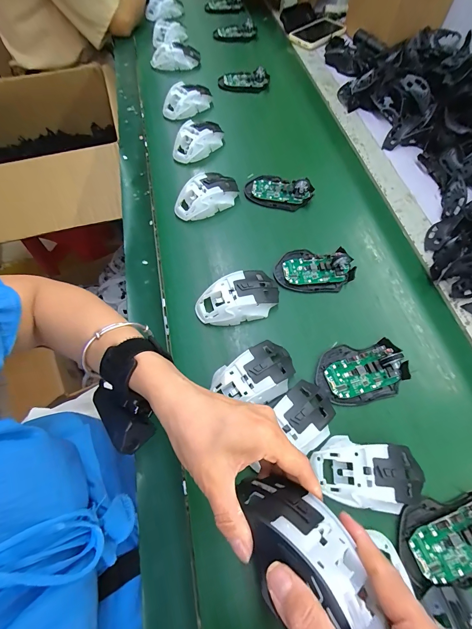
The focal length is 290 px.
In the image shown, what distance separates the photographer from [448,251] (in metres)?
0.445

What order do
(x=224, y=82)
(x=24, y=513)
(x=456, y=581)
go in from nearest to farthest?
(x=24, y=513) < (x=456, y=581) < (x=224, y=82)

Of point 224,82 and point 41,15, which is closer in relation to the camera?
point 224,82

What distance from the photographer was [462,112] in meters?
0.564

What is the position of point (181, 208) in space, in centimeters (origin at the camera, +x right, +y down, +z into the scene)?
(-9.1, -17.7, 48.0)

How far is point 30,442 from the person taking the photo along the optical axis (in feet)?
0.797

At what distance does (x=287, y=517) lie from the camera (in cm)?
19.2

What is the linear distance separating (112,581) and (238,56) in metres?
1.072

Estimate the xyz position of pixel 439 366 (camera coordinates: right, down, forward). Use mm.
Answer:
(265, 67, 372)

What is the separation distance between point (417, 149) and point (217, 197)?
42.7cm

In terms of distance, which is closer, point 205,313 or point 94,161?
point 205,313

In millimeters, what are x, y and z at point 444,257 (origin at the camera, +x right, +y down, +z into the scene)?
(320, -88, 439)

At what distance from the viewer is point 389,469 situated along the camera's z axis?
28.9cm

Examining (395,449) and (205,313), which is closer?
(395,449)

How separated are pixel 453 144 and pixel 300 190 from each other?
0.321 meters

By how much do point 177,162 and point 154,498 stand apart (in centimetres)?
54.4

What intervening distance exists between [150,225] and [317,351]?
0.330m

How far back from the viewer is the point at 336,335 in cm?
39.1

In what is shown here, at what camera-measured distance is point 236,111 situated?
648mm

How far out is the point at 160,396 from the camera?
216mm

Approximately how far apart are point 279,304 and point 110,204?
0.637 m

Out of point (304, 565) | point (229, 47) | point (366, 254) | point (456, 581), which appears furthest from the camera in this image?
point (229, 47)

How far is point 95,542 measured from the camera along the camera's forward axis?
0.231m
